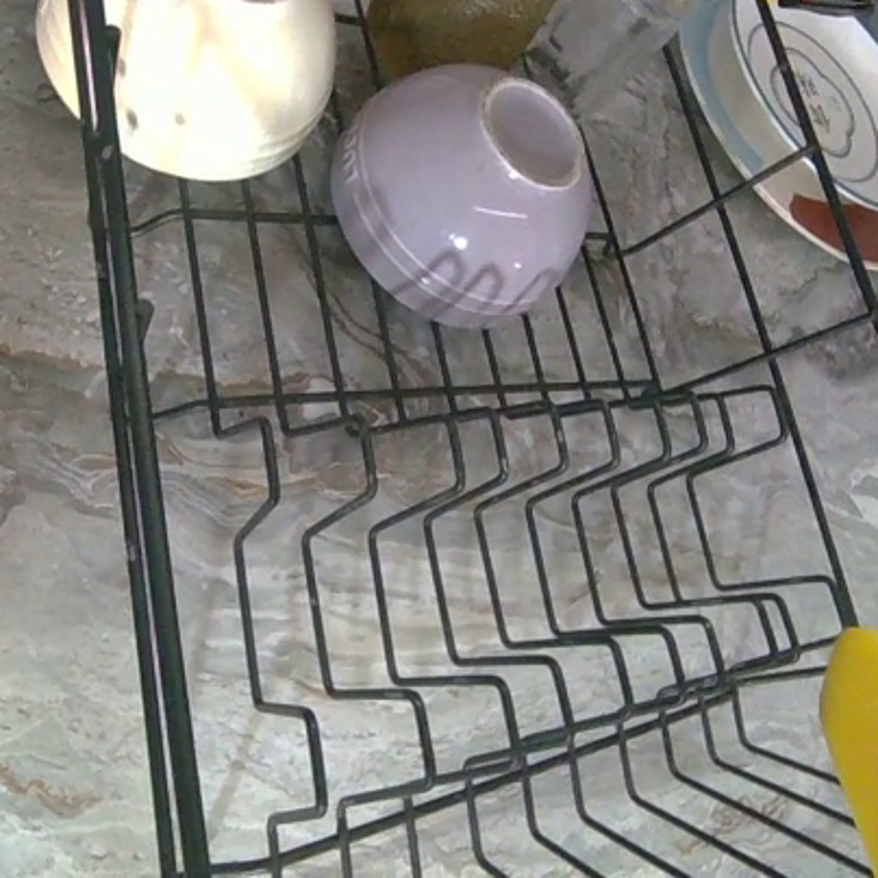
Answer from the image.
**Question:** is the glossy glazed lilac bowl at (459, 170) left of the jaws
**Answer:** no

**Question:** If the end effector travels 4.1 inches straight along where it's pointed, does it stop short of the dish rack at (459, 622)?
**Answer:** yes

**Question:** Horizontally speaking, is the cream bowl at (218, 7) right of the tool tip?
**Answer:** no

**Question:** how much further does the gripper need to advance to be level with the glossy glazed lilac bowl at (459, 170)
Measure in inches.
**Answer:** 9.8 inches

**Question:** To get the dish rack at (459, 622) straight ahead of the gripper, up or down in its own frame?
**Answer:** down

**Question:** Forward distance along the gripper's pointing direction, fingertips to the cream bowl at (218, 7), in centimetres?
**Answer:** 23.7 centimetres

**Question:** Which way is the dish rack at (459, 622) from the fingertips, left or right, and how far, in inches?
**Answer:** 1.0 inches to the right

